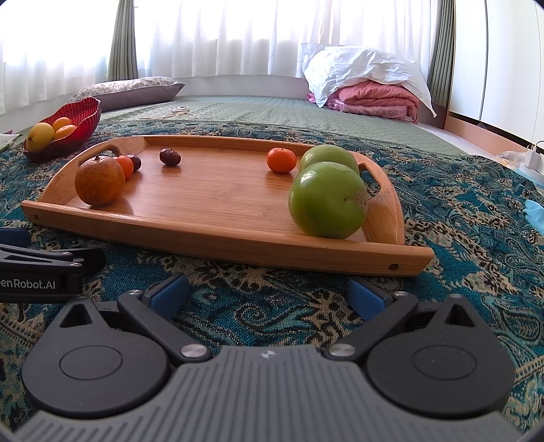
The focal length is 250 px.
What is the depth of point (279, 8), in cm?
122.2
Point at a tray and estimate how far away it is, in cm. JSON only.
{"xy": [220, 206], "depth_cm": 22.7}
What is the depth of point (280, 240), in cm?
15.7
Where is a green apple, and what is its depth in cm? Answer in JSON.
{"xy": [327, 195], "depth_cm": 15.8}
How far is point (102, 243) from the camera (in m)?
0.173
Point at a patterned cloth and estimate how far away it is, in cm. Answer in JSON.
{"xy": [463, 206], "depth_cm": 28.2}
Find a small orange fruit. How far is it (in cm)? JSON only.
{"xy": [280, 160], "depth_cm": 29.5}
